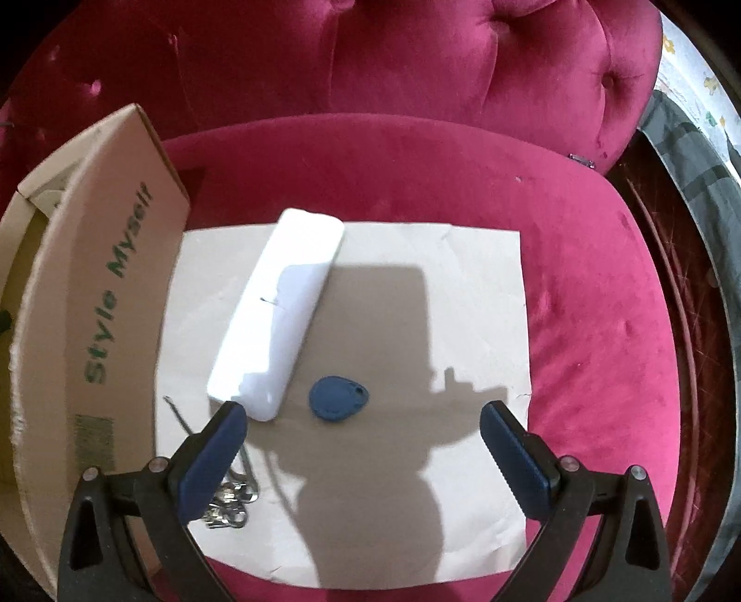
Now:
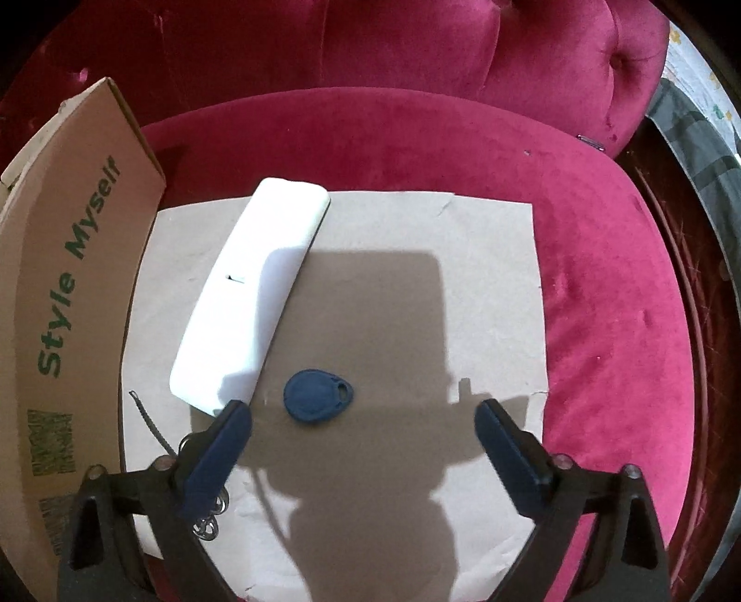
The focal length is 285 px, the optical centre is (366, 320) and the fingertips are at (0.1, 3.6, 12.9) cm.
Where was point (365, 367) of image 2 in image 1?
[378, 374]
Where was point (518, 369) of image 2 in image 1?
[505, 376]
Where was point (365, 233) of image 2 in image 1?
[376, 262]
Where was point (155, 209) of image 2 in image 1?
[181, 230]
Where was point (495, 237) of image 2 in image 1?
[487, 263]
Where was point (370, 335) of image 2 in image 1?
[381, 347]
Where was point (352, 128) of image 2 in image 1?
[362, 159]
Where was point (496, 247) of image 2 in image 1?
[488, 272]
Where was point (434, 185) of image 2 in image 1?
[435, 217]
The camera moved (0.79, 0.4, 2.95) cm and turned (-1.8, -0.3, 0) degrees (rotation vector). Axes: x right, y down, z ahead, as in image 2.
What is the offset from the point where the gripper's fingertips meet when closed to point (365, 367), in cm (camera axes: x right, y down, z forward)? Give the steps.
Match in image 1: (378, 374)
Lens distortion: small
Without the rotation = (378, 374) rotated by (1.8, 0.3, 0) degrees = (379, 365)
Shift in x = 379 − 365 = 14 px
Pixels from centre = 379 − 366 = 13 px
Depth = (focal length × move right − pixels from centre × move ahead) / shift = (285 × 0.79 − 13 × 2.95) / 14 = (225.15 − 38.35) / 14 = 186.8 / 14 = 13.3 cm
Right of the camera = (x − centre x) × depth / focal length = (365 − 366) × 13.3 / 285 = 0.0 cm
Down from the camera = (y − centre y) × depth / focal length = (367 − 320) × 13.3 / 285 = 2.2 cm
Offset = (right, down, depth) − fingertips = (0.0, 2.2, 13.3) − (0.1, 3.6, 12.9) = (-0.1, -1.4, 0.4) cm
If I closed now, would that point be between the fingertips? maybe
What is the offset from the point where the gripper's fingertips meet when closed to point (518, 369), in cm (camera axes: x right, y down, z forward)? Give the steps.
Match in image 1: (505, 376)
Lens distortion: too large to triangulate
Estimated depth ≈ 13.9 cm
Right of the camera ≈ 8.4 cm
Down from the camera ≈ 2.7 cm
Offset = (right, down, depth) − fingertips = (8.4, 2.7, 13.9) − (0.1, 3.6, 12.9) = (8.3, -0.9, 1.0) cm
If I closed now, would that point be between the fingertips? no
